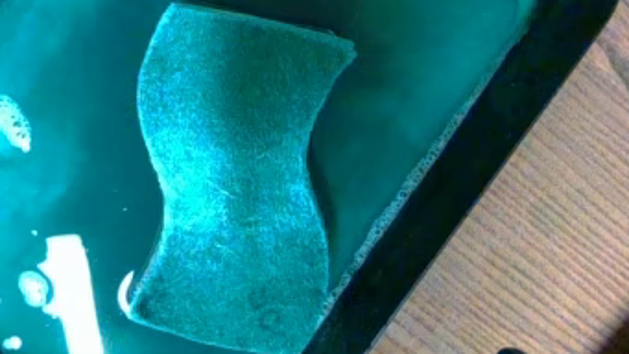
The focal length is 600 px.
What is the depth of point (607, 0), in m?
0.198
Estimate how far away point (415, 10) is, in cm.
22.6
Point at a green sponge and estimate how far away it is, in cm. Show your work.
Position in the image: (235, 177)
Opposite edges: (216, 346), (251, 16)
Apparent size = √((251 − 216)² + (346 − 16)²) = 332 px
Real size ≈ 11.5 cm
Depth = focal length × real size ÷ apparent size = 600 × 11.5 ÷ 332 = 20.8 cm
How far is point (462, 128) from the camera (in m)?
0.232
